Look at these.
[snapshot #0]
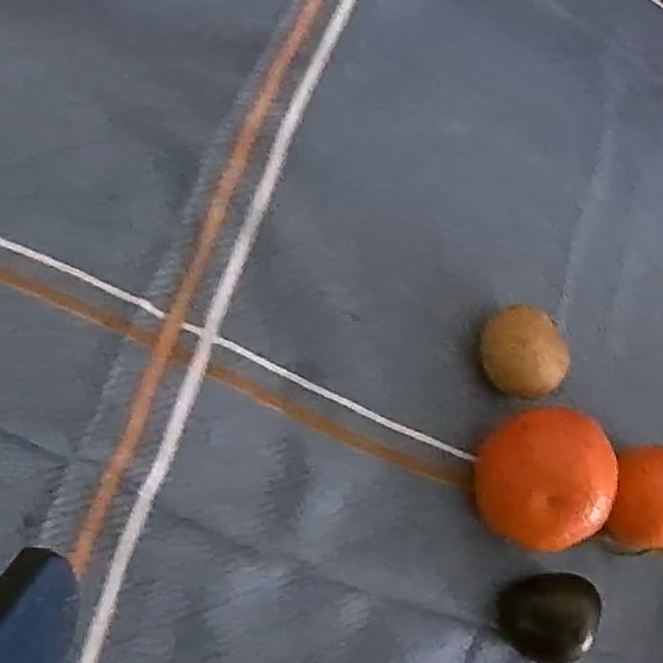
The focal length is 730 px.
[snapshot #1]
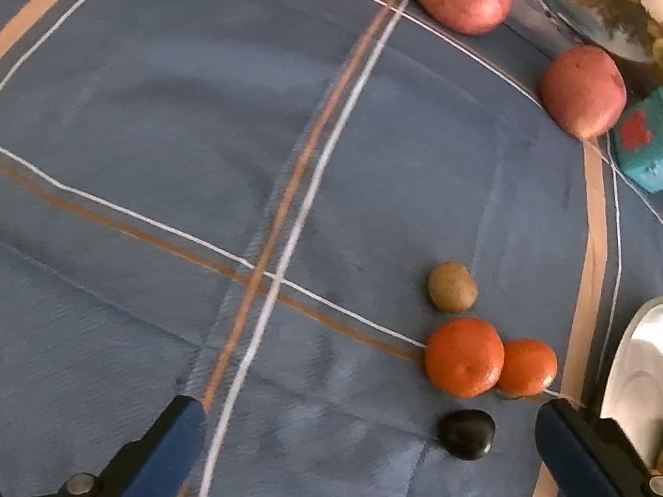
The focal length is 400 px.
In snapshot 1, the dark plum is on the right.
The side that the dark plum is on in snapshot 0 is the right.
